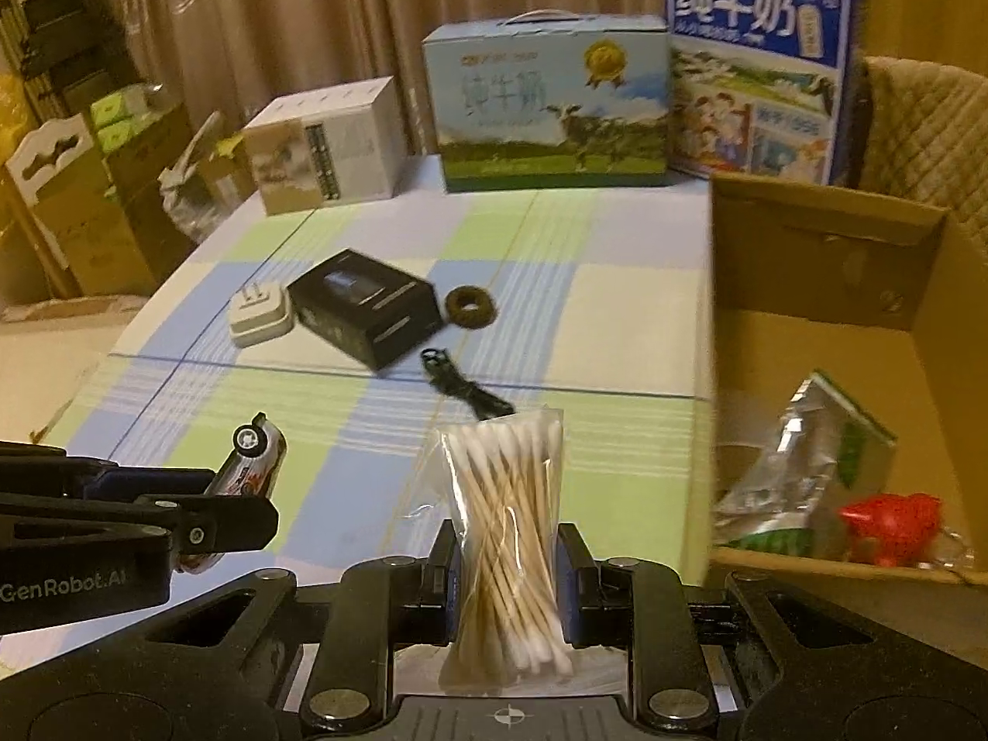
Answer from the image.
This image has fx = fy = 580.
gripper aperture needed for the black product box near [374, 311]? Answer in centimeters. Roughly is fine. 9 cm
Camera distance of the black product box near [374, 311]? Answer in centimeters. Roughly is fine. 46 cm
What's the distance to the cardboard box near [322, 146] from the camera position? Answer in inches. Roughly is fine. 25 in
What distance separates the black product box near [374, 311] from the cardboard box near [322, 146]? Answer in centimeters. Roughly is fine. 33 cm
